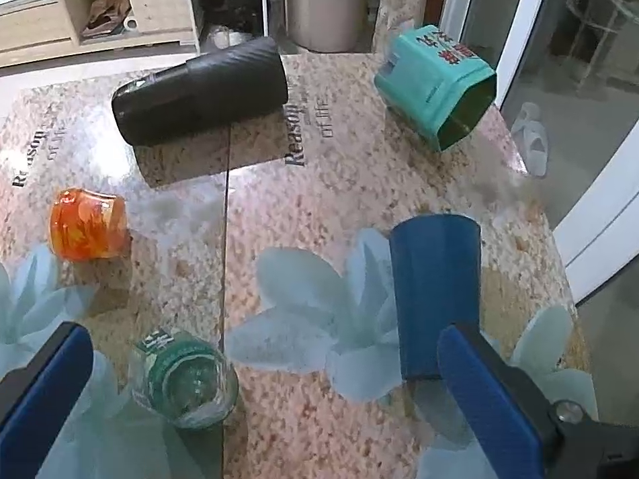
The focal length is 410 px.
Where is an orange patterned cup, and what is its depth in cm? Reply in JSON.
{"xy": [86, 224], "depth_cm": 31.7}
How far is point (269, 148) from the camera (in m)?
0.424
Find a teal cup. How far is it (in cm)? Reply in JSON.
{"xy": [439, 84], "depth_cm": 34.7}
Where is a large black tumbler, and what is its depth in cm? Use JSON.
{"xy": [200, 98], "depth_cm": 39.2}
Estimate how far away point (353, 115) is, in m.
0.447
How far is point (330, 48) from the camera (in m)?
1.674
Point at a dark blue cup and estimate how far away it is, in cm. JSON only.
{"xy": [435, 286], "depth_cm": 26.6}
